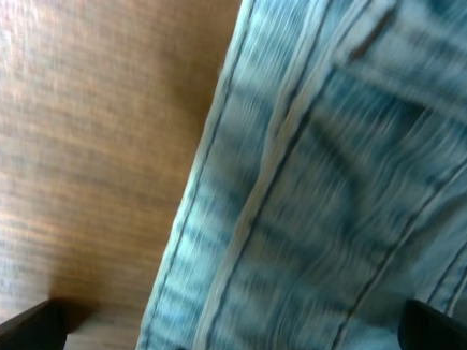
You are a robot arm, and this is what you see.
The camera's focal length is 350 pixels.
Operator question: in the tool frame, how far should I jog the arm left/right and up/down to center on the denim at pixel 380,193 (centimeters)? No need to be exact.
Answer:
Right 4 cm, then up 3 cm
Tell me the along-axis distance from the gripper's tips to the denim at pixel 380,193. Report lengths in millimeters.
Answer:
19 mm
